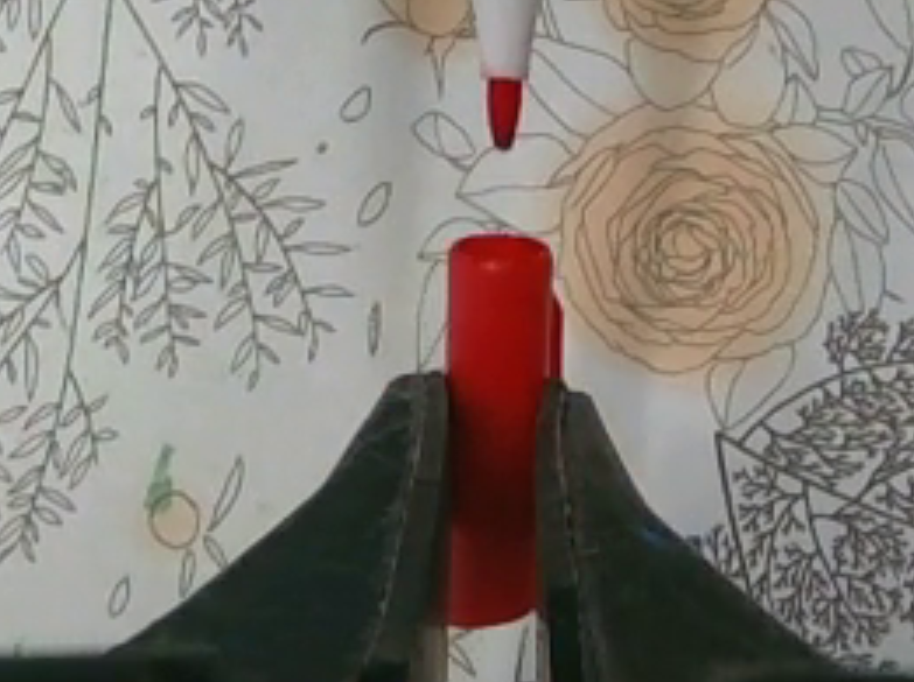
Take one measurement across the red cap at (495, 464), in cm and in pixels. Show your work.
Real size: about 4.2 cm
Edge pixels: (489, 625), (506, 234)
Size in the image = sqrt((506 - 489)^2 + (625 - 234)^2) = 391 px
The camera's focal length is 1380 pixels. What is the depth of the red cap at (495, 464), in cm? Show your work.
Depth = focal length * real size / size in the image = 1380 * 4.2 / 391 = 14.8 cm
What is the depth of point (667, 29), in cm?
20.7
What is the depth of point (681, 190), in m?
0.206
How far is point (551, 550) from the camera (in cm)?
10.0
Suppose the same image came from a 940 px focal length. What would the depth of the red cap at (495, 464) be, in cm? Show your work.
Depth = focal length * real size / size in the image = 940 * 4.2 / 391 = 10.1 cm
